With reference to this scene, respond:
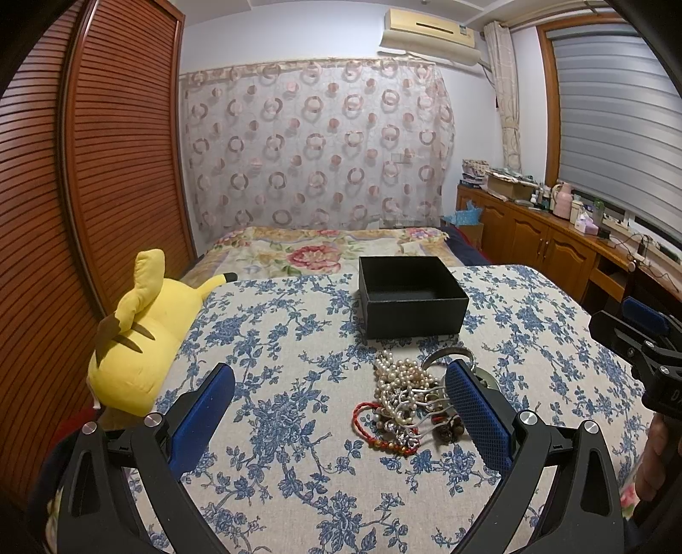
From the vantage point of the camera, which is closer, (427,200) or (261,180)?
(261,180)

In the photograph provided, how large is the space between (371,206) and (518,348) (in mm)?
2037

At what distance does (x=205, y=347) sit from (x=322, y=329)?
16.0 cm

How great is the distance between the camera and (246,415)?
0.224 meters

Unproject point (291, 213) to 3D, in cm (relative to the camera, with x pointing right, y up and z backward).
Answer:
(-41.5, 64.2, -211.4)

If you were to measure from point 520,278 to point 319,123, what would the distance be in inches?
76.01

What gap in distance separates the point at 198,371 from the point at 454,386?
0.929 feet

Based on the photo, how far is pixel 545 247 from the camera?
120.5 centimetres

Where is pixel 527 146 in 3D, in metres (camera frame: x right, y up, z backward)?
(1.554, 1.195, -1.519)

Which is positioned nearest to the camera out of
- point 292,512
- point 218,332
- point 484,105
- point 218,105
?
point 292,512

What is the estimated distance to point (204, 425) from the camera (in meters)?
0.077

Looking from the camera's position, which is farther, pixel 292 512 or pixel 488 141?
pixel 488 141

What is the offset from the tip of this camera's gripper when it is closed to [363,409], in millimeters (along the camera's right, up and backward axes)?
(22, -80, -103)

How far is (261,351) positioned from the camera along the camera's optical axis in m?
0.305

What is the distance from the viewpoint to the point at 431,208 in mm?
2182

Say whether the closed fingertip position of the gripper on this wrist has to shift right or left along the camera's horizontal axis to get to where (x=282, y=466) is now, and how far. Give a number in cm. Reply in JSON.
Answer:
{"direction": "left", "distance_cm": 4.8}

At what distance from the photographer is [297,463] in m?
0.184

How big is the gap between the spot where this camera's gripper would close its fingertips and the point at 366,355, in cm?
17.5

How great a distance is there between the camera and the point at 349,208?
7.066ft

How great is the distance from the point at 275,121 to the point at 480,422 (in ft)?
7.293

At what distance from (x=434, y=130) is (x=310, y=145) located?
1.059 meters

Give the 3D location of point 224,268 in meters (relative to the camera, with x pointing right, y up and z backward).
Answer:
(-0.492, 0.091, -1.033)

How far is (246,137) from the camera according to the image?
174.8 centimetres

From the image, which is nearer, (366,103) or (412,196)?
(366,103)

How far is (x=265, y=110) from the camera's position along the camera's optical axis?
1.660 meters

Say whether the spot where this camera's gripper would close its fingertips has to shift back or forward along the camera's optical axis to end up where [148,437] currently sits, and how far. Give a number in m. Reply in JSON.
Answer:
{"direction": "back", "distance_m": 0.078}

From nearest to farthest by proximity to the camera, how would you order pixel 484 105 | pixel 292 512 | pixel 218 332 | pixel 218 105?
1. pixel 292 512
2. pixel 218 332
3. pixel 218 105
4. pixel 484 105
